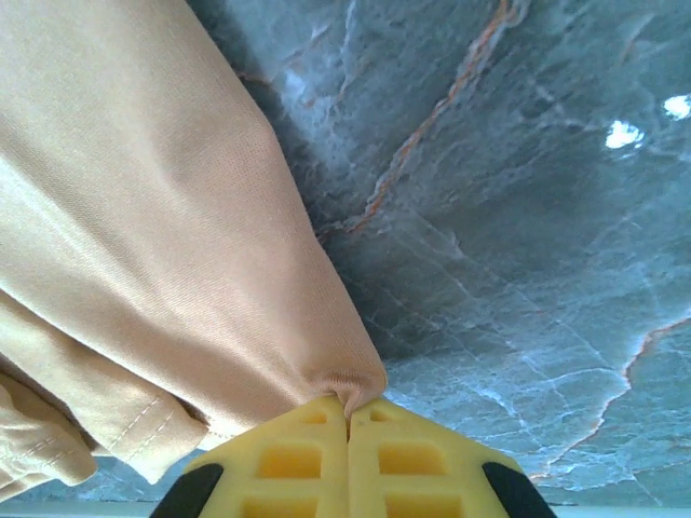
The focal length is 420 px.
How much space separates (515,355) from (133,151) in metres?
0.089

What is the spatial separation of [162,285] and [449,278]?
0.063m

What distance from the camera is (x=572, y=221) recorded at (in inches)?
2.83

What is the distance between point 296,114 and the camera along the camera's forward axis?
0.071m

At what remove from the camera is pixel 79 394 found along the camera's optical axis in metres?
0.127

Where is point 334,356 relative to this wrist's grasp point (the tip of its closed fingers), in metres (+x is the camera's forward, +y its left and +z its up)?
(-0.004, 0.004, 0.014)

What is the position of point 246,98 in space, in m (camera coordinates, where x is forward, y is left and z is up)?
(0.069, 0.017, 0.026)

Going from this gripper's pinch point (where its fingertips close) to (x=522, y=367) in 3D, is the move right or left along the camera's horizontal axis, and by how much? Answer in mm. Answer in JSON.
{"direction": "right", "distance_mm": 39}

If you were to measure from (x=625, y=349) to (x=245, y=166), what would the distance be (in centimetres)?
8.4

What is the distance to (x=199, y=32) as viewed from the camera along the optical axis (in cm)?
6.4

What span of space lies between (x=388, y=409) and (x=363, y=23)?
0.067 meters

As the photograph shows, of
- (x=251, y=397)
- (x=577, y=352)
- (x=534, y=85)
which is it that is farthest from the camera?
(x=251, y=397)

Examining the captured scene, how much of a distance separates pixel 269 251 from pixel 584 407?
82 millimetres

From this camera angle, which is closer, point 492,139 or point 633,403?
point 492,139

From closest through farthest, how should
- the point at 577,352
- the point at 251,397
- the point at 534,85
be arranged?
the point at 534,85 < the point at 577,352 < the point at 251,397

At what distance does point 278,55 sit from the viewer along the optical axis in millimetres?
66

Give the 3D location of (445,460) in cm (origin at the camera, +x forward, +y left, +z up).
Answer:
(6.7, -1.5, -3.3)

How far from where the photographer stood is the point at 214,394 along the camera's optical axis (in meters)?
0.110

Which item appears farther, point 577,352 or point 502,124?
point 577,352

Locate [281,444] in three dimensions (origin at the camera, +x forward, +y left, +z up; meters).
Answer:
(0.071, 0.012, -0.032)

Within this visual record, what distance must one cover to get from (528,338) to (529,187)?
0.119 feet

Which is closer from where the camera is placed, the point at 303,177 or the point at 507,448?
the point at 303,177

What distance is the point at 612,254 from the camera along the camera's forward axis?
2.90 inches

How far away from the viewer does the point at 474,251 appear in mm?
80

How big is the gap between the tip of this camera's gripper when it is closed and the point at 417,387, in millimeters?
22

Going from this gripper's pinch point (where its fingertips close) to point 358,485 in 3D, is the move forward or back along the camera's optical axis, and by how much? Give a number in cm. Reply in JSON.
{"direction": "back", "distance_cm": 3.5}

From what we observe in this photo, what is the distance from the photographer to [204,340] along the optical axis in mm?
102
